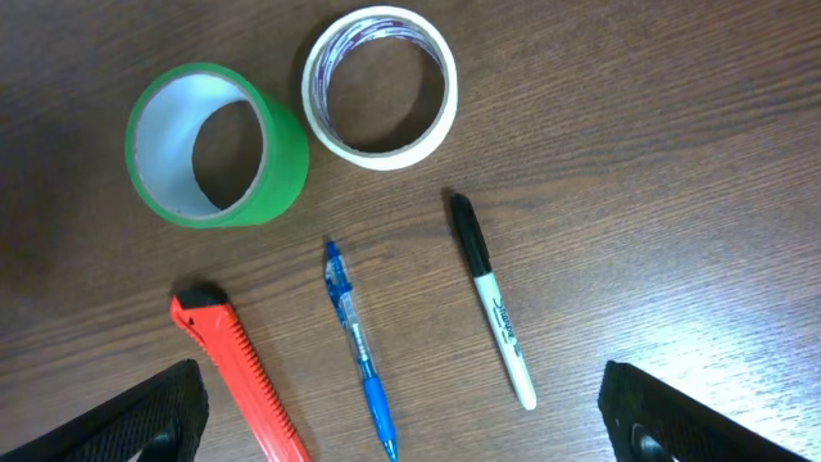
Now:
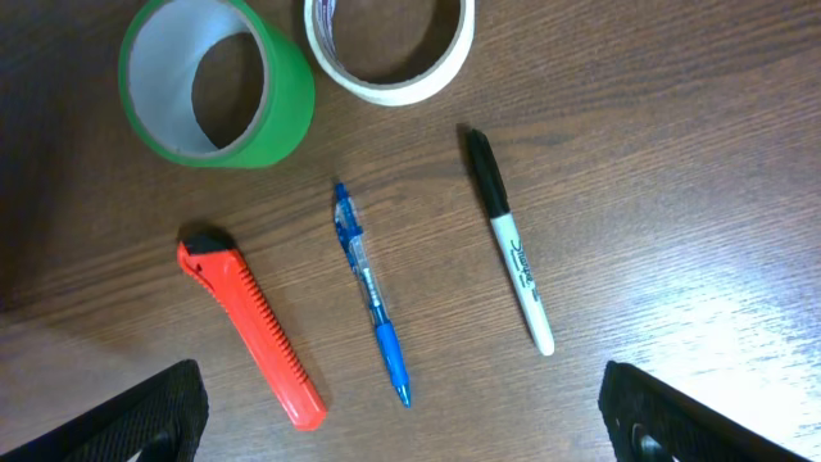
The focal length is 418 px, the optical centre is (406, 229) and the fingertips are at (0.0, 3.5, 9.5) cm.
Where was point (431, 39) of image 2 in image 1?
[418, 111]
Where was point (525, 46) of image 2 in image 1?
[504, 119]
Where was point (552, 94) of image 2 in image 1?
[529, 162]
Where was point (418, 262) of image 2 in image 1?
[406, 317]
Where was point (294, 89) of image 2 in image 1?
[290, 155]
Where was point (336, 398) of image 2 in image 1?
[323, 453]
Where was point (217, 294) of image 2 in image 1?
[208, 347]
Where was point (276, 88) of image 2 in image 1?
[273, 156]
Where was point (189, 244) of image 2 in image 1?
[182, 298]
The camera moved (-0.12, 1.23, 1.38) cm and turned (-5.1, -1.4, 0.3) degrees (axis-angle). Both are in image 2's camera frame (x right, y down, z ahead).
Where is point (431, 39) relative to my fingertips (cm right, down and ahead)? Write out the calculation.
Same point in image 1: (418, 111)
Lens distortion: small
Corrected for the turn = (418, 111) rotated by (5.1, 1.4, -0.3) degrees = (428, 69)
Shift in y = 69 - 39 = 30 px
Pixels from centre = 69 - 229 = -160 px
Depth = (focal length * move down - pixels from centre * move ahead) / shift = (418 * 1.23 - (-160) * 1.38) / 30 = (514.14 - (-220.8)) / 30 = 734.94 / 30 = 24.5 cm
Right of the camera: about 1.5 cm
Down from the camera: about -11.3 cm
Offset = (right, down, depth) - fingertips = (1.5, -11.3, 24.5) - (0.0, 3.5, 9.5) = (1.5, -14.8, 15.0) cm
Between the fingers? no
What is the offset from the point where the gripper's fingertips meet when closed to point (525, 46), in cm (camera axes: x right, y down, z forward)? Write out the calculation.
Same point in image 1: (504, 119)
Lens distortion: small
Corrected for the turn = (504, 119) rotated by (5.1, 1.4, -0.3) degrees = (517, 77)
Shift in y = 77 - 46 = 31 px
Pixels from centre = 77 - 229 = -152 px
Depth = (focal length * move down - pixels from centre * move ahead) / shift = (418 * 1.23 - (-152) * 1.38) / 31 = (514.14 - (-209.76)) / 31 = 723.9 / 31 = 23.4 cm
Right of the camera = (x - centre x) * depth / focal length = (525 - 406) * 23.4 / 418 = 6.7 cm
Down from the camera = (y - centre y) * depth / focal length = (46 - 229) * 23.4 / 418 = -10.2 cm
Offset = (right, down, depth) - fingertips = (6.7, -10.2, 23.4) - (0.0, 3.5, 9.5) = (6.7, -13.7, 13.9) cm
Between the fingers? no
